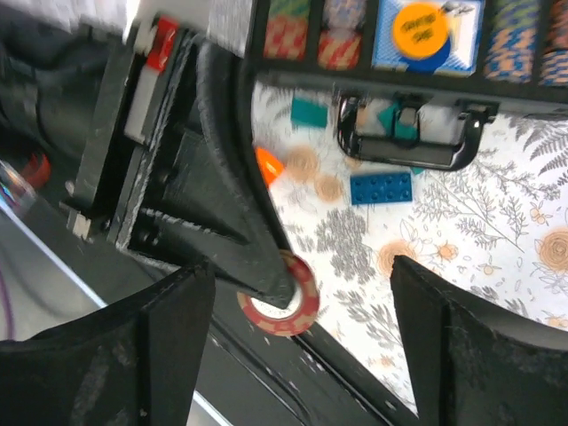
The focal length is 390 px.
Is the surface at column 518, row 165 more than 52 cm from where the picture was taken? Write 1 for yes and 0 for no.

0

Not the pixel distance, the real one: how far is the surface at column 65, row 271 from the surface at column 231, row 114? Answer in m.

0.376

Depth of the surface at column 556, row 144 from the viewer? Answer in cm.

38.5

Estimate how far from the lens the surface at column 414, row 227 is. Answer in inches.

15.9

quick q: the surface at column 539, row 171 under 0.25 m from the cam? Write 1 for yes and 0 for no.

0

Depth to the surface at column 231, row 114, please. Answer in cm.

17.3

